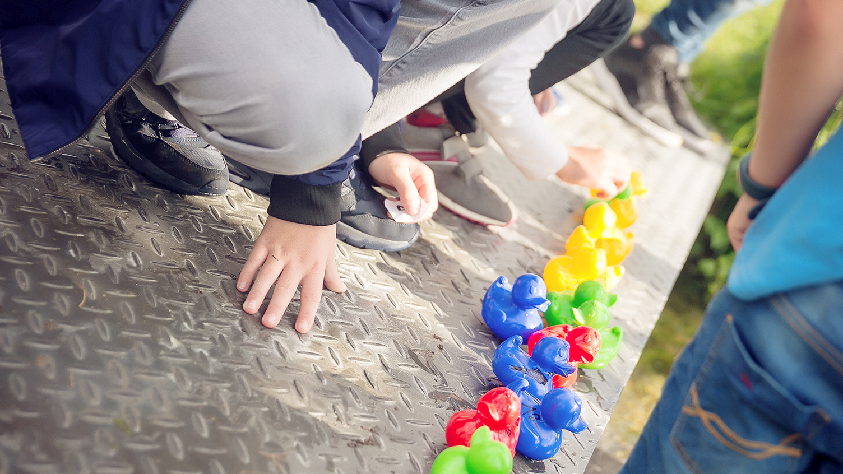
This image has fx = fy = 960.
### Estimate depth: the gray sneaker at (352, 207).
about 41.1 inches

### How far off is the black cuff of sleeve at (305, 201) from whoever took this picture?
about 35.5 inches

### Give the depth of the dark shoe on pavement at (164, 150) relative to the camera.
about 38.6 inches

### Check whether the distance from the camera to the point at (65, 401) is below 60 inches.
yes

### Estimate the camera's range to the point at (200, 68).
about 31.8 inches

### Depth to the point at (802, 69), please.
about 26.2 inches

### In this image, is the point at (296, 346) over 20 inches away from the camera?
yes

